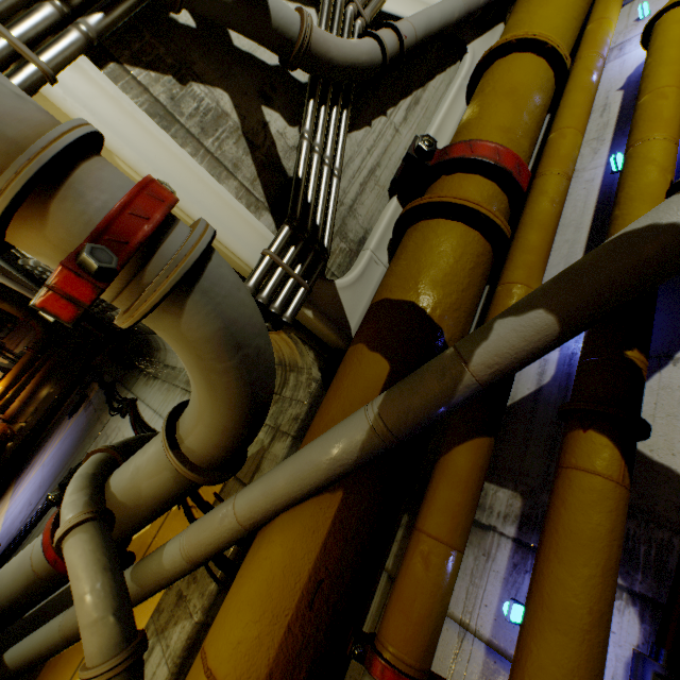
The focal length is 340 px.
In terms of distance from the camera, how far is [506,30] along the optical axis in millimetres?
3574

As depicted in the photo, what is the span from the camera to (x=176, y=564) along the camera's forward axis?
6.86ft

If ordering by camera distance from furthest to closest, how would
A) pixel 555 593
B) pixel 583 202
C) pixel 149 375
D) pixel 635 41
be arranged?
pixel 149 375 > pixel 635 41 > pixel 583 202 > pixel 555 593

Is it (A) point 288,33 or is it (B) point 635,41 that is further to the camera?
(B) point 635,41

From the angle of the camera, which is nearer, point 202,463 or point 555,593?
point 555,593

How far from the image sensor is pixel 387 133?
3141mm

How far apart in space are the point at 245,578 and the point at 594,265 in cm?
217

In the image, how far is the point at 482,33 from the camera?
401cm

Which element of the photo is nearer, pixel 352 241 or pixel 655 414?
pixel 655 414

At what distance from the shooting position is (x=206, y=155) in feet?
6.93

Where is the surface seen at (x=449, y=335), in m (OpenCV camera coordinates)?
(0.71, -0.03, 2.21)

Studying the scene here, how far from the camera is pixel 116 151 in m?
1.73

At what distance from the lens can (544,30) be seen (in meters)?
3.29

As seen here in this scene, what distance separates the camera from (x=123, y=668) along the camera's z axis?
1.82 meters

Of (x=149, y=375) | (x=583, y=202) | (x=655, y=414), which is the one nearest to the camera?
(x=655, y=414)

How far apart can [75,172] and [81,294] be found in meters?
0.47

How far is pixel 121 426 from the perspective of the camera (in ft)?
19.7

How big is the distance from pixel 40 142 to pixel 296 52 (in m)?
1.68

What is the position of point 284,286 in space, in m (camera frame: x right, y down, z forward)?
(-0.38, -0.37, 2.33)

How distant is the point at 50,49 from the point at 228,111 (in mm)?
905

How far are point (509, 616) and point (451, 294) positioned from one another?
169 centimetres

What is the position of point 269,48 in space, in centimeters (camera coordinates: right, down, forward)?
(-44, -183, 213)

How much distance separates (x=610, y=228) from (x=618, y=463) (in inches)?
51.4
